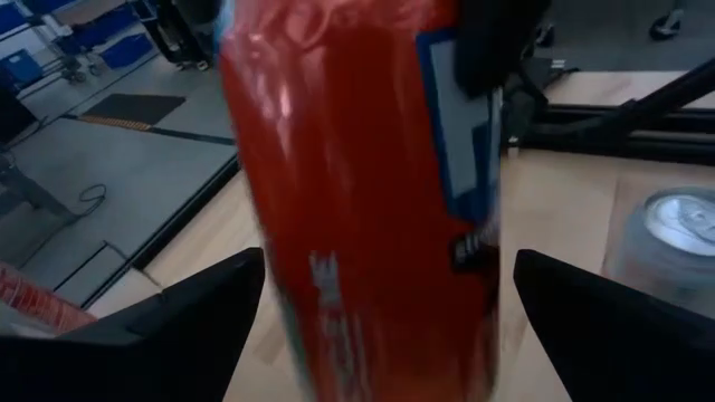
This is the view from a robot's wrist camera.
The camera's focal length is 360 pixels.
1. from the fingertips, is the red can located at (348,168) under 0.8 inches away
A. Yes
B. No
B
